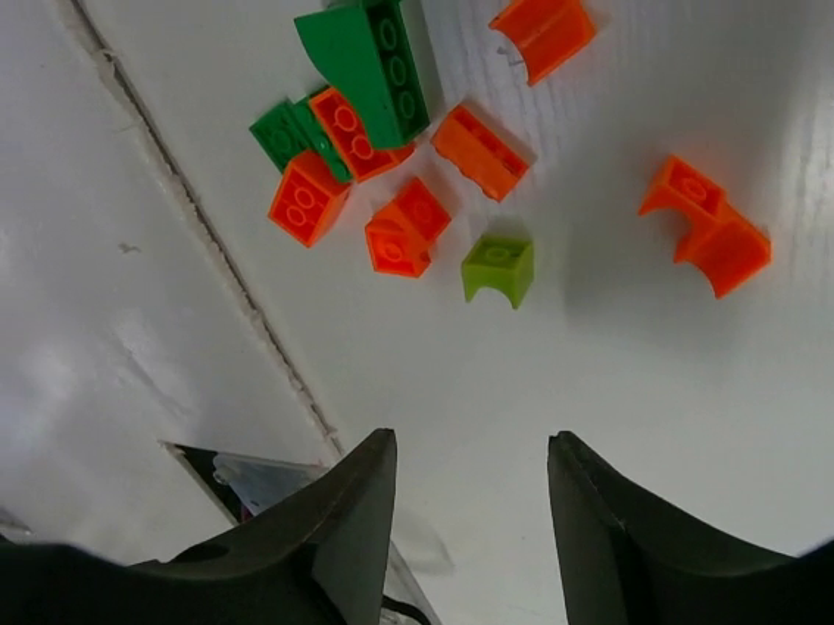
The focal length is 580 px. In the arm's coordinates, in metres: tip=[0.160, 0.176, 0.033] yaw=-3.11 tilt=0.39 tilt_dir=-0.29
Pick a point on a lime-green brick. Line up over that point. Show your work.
Lime-green brick: pixel (497, 263)
Spot straight below the gripper: (528, 330)
Error right in the picture ≈ -0.007 m
Error up in the picture ≈ 0.030 m
Picture right, in the arm's axes = (cos(yaw), sin(yaw)) = (cos(-3.11), sin(-3.11)) = (-1.000, -0.032)
Picture up, in the arm's axes = (-sin(yaw), cos(yaw)) = (0.032, -1.000)
Move = error right * picture right + error up * picture up = -0.007 * (-1.000, -0.032) + 0.030 * (0.032, -1.000) = (0.008, -0.030) m
Target = tip + move = (0.160, 0.176) + (0.008, -0.030) = (0.168, 0.146) m
Length of the move = sqrt(0.008^2 + (-0.030)^2) = 0.031 m
Lined up to begin with (within 0.02 m)? 0.031 >= 0.02, so no
